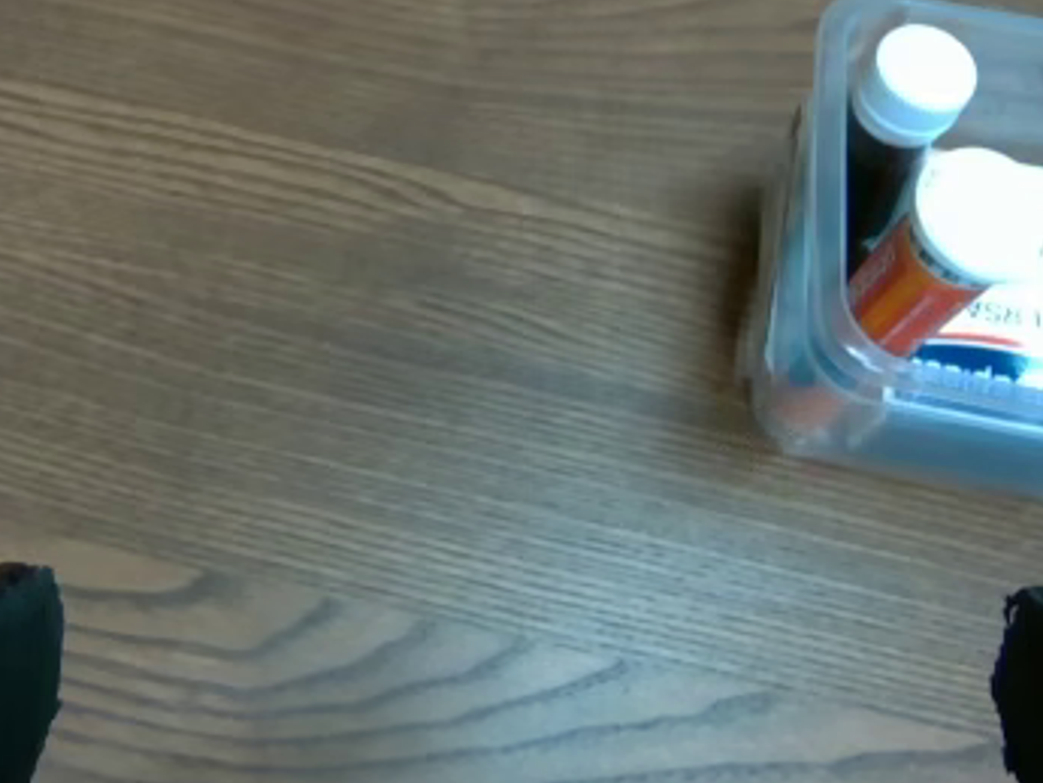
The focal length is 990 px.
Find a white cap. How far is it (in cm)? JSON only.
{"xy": [917, 89], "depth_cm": 27.3}
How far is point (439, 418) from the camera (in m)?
0.337
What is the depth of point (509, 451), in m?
0.334
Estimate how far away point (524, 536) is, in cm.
32.2
